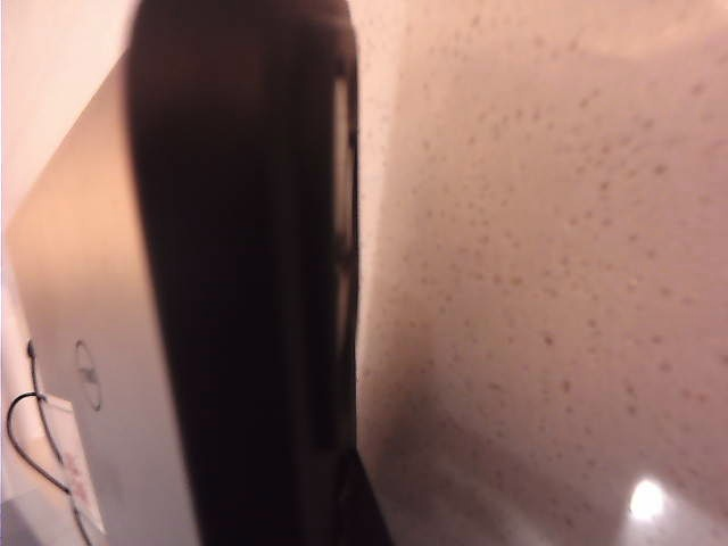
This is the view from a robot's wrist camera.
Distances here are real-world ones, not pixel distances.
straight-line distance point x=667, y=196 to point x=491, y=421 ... 0.057 m
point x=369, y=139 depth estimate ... 0.128 m
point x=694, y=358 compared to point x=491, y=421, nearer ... point x=694, y=358
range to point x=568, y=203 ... 0.094 m
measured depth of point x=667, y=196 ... 0.082 m
